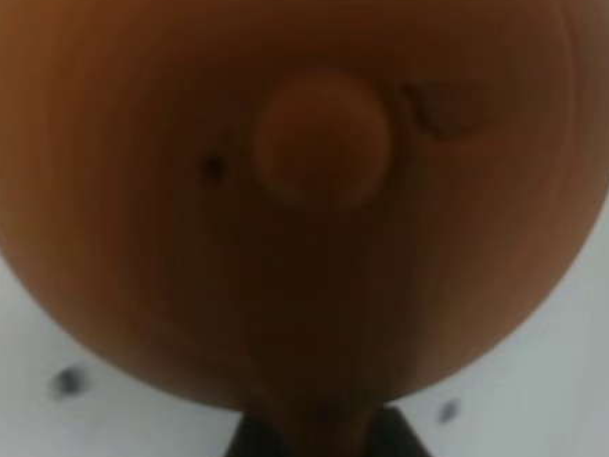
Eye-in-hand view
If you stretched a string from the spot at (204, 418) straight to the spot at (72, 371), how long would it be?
~5.0 centimetres
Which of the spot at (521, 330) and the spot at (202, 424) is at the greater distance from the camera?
The spot at (521, 330)
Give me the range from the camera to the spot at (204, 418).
~27.9 centimetres
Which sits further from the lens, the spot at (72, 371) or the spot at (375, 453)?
The spot at (72, 371)
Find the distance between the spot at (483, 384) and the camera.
~35.0 centimetres
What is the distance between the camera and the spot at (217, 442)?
~28.4 centimetres
